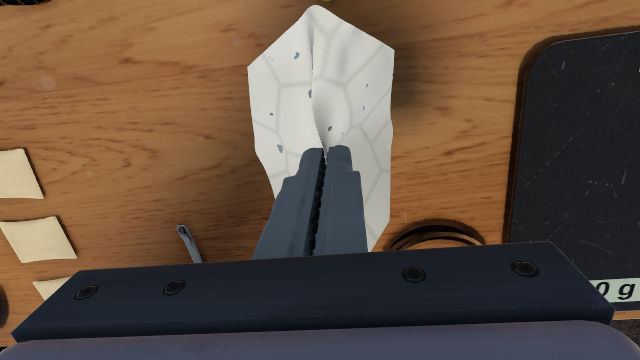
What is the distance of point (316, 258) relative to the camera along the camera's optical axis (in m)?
0.075

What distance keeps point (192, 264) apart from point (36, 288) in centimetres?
36.4

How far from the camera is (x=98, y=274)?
81 mm

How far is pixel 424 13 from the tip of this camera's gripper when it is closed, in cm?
12.1

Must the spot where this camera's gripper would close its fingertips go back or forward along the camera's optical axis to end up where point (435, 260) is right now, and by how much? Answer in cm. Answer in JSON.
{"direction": "back", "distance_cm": 11.6}

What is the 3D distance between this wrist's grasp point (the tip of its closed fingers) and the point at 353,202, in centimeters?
6.9

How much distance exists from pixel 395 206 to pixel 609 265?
6.72 inches

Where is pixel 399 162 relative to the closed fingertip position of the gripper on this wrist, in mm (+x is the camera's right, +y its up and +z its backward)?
(56, 6, -73)

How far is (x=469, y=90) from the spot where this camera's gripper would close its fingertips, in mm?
123

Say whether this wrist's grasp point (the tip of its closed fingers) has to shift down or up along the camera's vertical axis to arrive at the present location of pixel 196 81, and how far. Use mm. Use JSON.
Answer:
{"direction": "up", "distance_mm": 64}

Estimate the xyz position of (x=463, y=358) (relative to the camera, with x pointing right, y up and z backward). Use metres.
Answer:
(0.021, -0.026, -0.049)

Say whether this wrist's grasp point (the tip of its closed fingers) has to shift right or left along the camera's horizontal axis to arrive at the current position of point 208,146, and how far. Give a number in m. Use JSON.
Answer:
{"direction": "left", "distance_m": 0.092}

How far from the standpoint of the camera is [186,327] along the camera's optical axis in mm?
62

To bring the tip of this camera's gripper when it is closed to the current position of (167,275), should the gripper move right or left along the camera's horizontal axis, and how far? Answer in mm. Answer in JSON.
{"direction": "left", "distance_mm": 40}

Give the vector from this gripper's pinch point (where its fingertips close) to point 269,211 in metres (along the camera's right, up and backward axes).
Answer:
(-0.047, -0.034, -0.098)

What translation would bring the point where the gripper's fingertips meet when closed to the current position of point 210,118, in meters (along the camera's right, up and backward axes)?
(-0.087, 0.039, -0.068)

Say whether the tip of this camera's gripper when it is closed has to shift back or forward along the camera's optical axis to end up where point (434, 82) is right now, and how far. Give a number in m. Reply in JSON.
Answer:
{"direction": "forward", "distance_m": 0.047}

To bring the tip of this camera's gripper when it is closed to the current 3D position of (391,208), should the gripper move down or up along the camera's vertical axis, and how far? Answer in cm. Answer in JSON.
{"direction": "down", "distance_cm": 3.0}

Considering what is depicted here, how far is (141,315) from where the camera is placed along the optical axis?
66 millimetres

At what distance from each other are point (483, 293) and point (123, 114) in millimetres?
275
